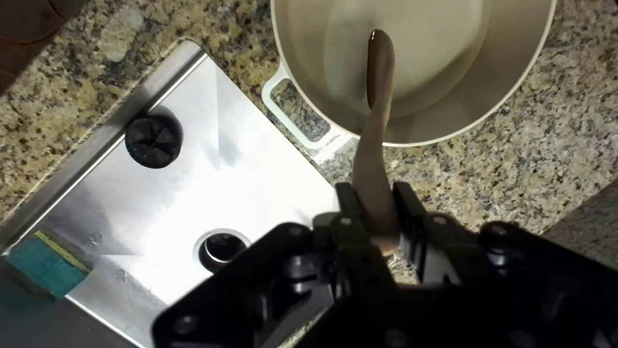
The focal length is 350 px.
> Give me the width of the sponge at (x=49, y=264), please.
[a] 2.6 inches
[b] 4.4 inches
b
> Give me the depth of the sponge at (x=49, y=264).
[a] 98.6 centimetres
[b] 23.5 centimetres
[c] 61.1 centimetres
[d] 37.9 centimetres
c
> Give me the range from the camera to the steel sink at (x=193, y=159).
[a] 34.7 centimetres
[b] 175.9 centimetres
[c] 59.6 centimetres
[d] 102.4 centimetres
c
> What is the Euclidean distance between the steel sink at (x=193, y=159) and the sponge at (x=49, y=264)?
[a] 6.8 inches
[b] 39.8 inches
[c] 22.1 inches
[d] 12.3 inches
d
